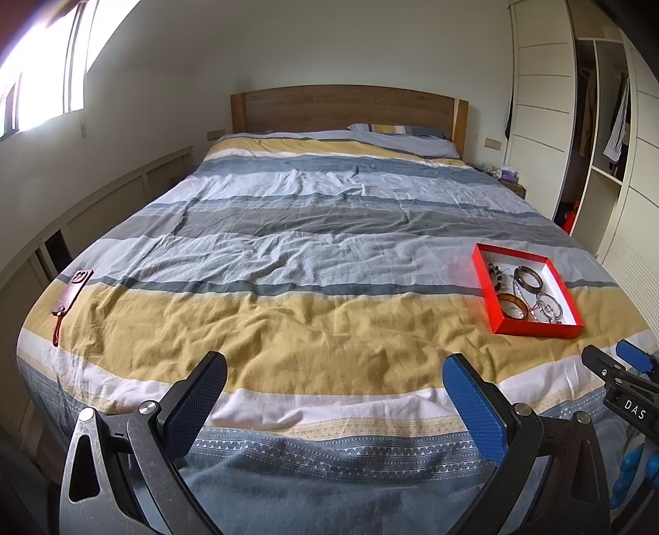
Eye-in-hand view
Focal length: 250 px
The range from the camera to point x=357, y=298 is 38.1 centimeters.
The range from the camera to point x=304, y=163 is 112.3 centimeters.
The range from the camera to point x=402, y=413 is 22.2 centimeters.
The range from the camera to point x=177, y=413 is 6.2 centimeters.
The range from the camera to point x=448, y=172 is 113.8 centimeters.
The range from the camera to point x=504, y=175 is 158.5 centimeters.
